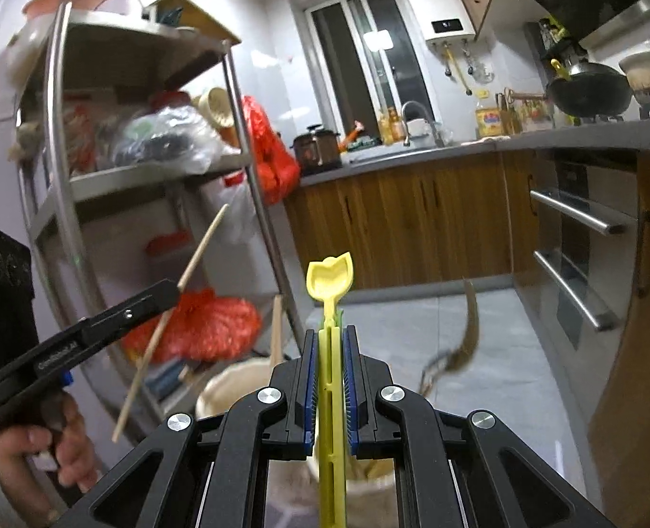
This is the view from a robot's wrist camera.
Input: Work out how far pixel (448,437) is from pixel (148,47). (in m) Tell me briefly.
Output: They're about 0.87 meters apart.
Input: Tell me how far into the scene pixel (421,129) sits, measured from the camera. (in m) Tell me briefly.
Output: 1.69 meters, roughly.
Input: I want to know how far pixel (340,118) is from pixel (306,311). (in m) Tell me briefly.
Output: I get 1.43 meters.
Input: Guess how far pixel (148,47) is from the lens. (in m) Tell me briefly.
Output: Roughly 0.48 meters.
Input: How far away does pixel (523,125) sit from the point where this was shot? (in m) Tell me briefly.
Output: It's about 1.27 meters away.
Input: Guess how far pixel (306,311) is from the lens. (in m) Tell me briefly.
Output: 1.77 meters from the camera.
